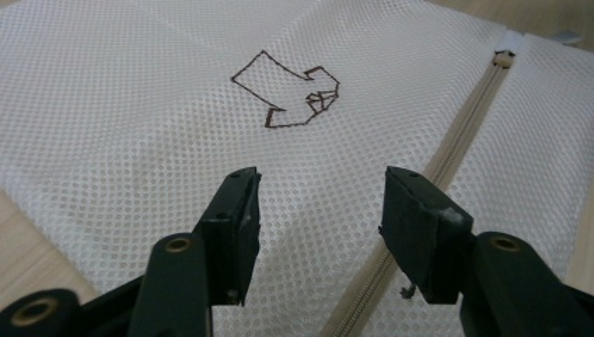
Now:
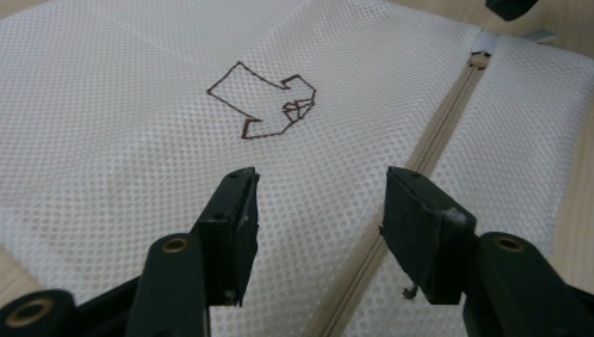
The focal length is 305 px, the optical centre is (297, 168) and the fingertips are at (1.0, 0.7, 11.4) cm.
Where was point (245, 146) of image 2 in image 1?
[269, 135]
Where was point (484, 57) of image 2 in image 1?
[508, 56]
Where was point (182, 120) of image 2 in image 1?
[207, 106]
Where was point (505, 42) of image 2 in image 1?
[529, 42]
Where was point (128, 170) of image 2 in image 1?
[153, 153]
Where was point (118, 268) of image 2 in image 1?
[144, 249]
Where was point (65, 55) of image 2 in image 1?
[88, 37]
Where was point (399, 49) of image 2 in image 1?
[423, 45]
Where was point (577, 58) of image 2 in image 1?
out of view
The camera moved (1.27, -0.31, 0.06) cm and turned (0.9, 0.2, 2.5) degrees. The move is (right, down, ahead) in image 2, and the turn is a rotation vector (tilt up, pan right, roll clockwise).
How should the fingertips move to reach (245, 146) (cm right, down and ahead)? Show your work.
Match in image 1: (269, 135)
Lens distortion: small
Corrected for the turn = (269, 135) rotated by (-0.9, -0.2, -2.5) degrees = (267, 141)
Disparity in x = 267 − 245 = 22 px
Pixels from centre = 267 − 297 = -30 px
Depth = (focal length × move right − pixels from centre × move ahead) / disparity = (305 × 1.27 − (-30) × 0.06) / 22 = (387.35 − (-1.8)) / 22 = 389.15 / 22 = 17.7 cm
Right of the camera = (x − centre x) × depth / focal length = (245 − 297) × 17.7 / 305 = -3.0 cm
Down from the camera = (y − centre y) × depth / focal length = (146 − 168) × 17.7 / 305 = -1.3 cm
From the fingertips = (right, down, depth) − fingertips = (-3.0, -1.3, 17.7) − (1.0, 0.7, 11.4) = (-4.0, -2.0, 6.3) cm
Would the fingertips close on that exact spot? no
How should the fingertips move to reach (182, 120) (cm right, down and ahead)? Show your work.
Match in image 1: (207, 106)
Lens distortion: small
Corrected for the turn = (207, 106) rotated by (-0.9, -0.2, -2.5) degrees = (204, 115)
Disparity in x = 204 − 182 = 22 px
Pixels from centre = 204 − 297 = -93 px
Depth = (focal length × move right − pixels from centre × move ahead) / disparity = (305 × 1.27 − (-93) × 0.06) / 22 = (387.35 − (-5.58)) / 22 = 392.93 / 22 = 17.9 cm
Right of the camera = (x − centre x) × depth / focal length = (182 − 297) × 17.9 / 305 = -6.7 cm
Down from the camera = (y − centre y) × depth / focal length = (120 − 168) × 17.9 / 305 = -2.8 cm
From the fingertips = (right, down, depth) − fingertips = (-6.7, -2.8, 17.9) − (1.0, 0.7, 11.4) = (-7.7, -3.5, 6.5) cm
Would the fingertips close on that exact spot? no
